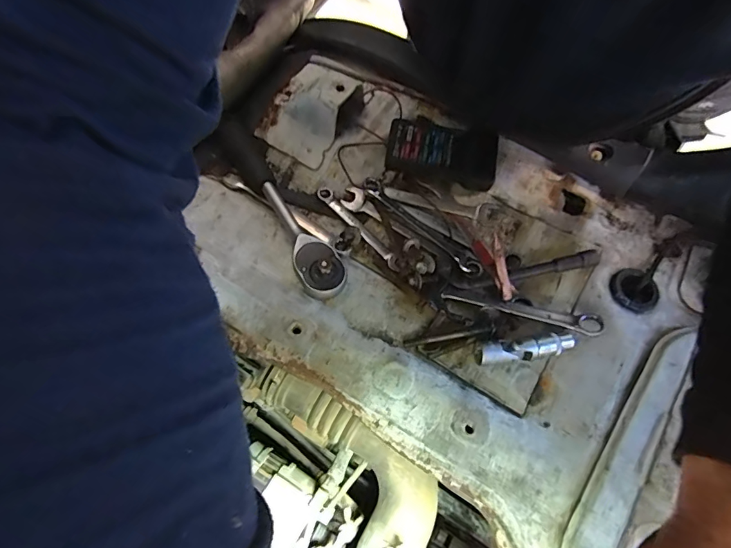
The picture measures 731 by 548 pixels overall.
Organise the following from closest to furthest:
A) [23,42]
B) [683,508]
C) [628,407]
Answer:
[23,42], [683,508], [628,407]

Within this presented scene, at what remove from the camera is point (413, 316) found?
44.1cm

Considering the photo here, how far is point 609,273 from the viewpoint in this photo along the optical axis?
455 mm

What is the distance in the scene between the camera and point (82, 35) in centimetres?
11.3

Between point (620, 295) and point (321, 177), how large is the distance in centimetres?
33.2

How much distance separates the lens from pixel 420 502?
0.47 metres

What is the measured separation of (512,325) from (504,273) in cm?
5.3

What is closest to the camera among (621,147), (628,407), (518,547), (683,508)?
(683,508)

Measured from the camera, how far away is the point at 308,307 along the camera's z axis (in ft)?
1.40

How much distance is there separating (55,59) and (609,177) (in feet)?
1.65

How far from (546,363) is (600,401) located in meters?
0.06

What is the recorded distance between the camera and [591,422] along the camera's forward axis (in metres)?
0.39

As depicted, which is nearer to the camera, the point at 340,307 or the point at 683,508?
the point at 683,508

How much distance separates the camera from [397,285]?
456mm

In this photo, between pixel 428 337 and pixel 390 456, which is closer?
pixel 428 337

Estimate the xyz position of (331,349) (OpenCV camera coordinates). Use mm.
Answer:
(-30, 68, 407)

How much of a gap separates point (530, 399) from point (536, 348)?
4.8 cm

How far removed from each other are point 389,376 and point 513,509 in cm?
14.4

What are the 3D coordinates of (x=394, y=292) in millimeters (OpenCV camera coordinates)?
(30, 18, 452)

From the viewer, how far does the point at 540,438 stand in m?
0.39

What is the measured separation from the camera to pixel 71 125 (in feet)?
0.36

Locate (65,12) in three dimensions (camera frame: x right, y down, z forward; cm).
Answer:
(-7.3, -6.4, 11.0)
